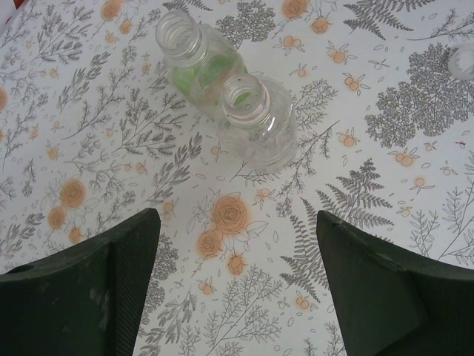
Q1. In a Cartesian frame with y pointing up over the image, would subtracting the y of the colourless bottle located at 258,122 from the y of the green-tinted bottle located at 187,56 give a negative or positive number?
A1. Positive

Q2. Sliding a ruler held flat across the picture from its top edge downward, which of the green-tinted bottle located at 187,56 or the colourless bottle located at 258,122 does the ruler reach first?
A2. The green-tinted bottle

